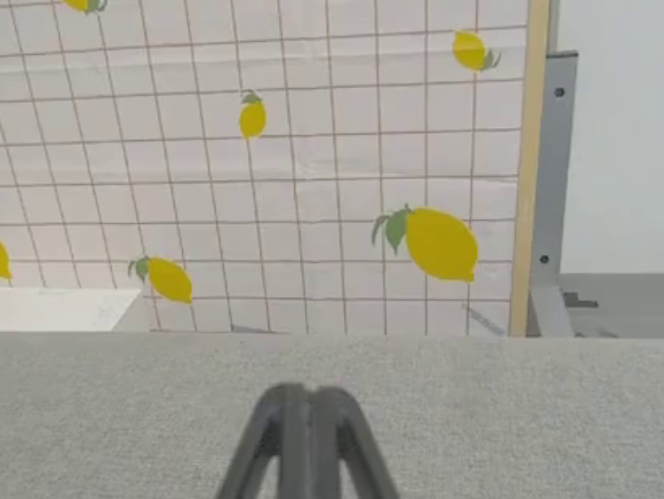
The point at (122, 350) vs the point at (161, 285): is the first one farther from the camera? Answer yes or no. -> No.
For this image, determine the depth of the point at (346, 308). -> 0.979 meters.
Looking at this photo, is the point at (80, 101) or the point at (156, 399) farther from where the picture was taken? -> The point at (80, 101).
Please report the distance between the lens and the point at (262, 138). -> 0.910 meters.
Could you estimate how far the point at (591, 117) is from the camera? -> 1.031 meters.
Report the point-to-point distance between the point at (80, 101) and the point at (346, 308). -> 0.393 meters.
